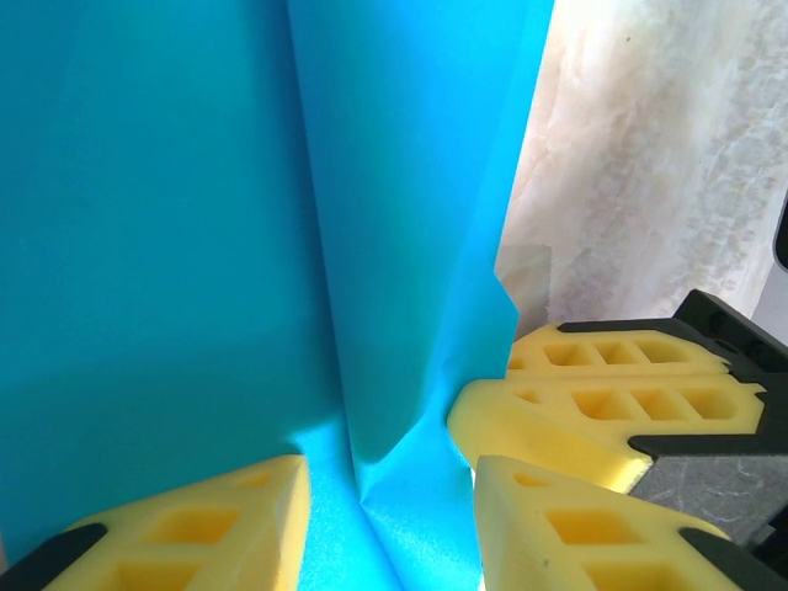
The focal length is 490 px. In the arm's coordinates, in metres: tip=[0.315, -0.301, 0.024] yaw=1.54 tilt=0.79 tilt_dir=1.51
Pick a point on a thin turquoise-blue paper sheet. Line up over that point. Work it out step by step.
Thin turquoise-blue paper sheet: pixel (250, 239)
Where the gripper would land: (368, 459)
Offset right in the image ≈ -0.016 m
Offset up in the image ≈ 0.049 m
Image right, in the arm's axes = (cos(yaw), sin(yaw)) = (cos(1.54), sin(1.54)) = (0.031, 1.000)
Image up, in the arm's axes = (-sin(yaw), cos(yaw)) = (-1.000, 0.031)
Move = offset right * image right + offset up * image up = -0.016 * (0.031, 1.000) + 0.049 * (-1.000, 0.031) = (-0.049, -0.014) m
New position = tip + move = (0.315, -0.301) + (-0.049, -0.014) = (0.266, -0.315) m
Distance to move = sqrt((-0.049)^2 + (-0.014)^2) = 0.051 m
Lined up already (within 0.02 m)? 0.051 >= 0.02, so no
